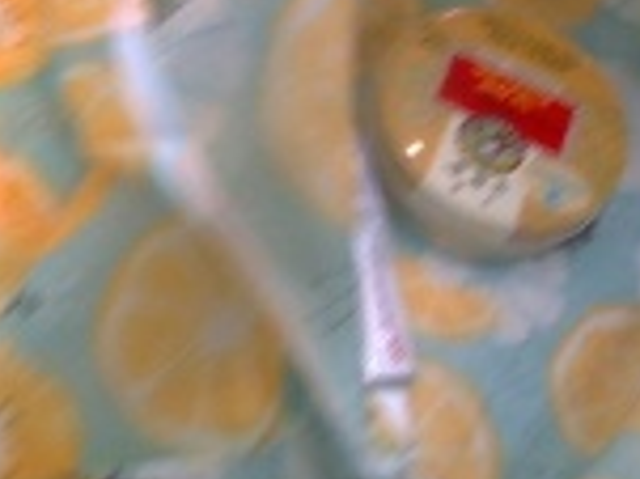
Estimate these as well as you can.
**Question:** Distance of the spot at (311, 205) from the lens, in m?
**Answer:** 0.166

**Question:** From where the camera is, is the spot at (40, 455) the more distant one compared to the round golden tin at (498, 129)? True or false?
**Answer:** False

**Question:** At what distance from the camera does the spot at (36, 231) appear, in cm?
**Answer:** 22.2

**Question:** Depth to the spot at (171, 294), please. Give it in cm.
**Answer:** 17.9

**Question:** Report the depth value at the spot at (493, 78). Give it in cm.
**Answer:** 25.1

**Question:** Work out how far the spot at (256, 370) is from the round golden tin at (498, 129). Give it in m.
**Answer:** 0.101

